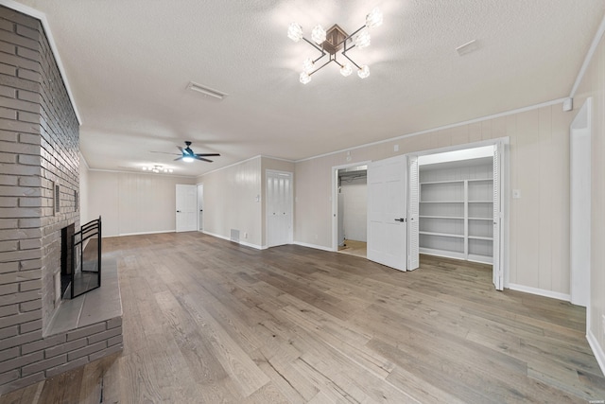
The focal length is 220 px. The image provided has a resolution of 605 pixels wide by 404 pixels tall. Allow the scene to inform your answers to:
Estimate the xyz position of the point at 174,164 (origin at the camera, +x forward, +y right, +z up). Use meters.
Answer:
(7.02, -4.10, 1.21)

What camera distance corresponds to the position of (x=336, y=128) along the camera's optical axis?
12.6 ft

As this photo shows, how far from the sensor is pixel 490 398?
1374 mm

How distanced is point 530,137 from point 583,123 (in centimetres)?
62

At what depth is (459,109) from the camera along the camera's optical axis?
303cm

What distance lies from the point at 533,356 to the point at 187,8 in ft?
12.0

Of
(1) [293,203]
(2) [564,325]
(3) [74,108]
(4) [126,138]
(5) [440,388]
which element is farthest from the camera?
(1) [293,203]

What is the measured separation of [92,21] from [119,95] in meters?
1.25

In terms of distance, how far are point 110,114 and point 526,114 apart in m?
5.88

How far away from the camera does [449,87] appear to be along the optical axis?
2.47 m

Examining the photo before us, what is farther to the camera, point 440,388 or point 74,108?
point 74,108

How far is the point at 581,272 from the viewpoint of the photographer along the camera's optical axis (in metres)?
2.58

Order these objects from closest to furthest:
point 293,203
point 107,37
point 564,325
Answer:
point 107,37, point 564,325, point 293,203

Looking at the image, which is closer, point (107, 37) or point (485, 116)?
point (107, 37)

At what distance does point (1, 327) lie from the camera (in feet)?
4.62

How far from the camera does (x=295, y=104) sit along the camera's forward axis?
291cm

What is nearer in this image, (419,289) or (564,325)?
(564,325)

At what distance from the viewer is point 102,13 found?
1.51m

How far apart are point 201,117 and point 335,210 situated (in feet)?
11.7

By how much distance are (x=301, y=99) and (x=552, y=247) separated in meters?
3.75

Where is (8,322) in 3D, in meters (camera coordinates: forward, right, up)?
(1.43, -1.91, -0.78)

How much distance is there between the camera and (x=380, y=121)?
11.6ft

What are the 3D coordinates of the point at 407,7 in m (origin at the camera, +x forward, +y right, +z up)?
(1.46, 0.70, 1.30)
